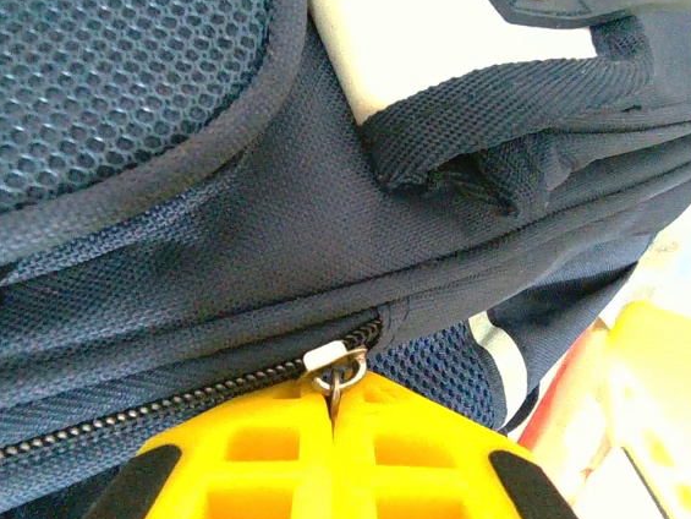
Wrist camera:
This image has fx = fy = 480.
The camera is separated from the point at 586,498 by 30 cm.
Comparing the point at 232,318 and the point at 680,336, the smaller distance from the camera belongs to the point at 232,318.
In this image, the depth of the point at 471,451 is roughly 6 cm.
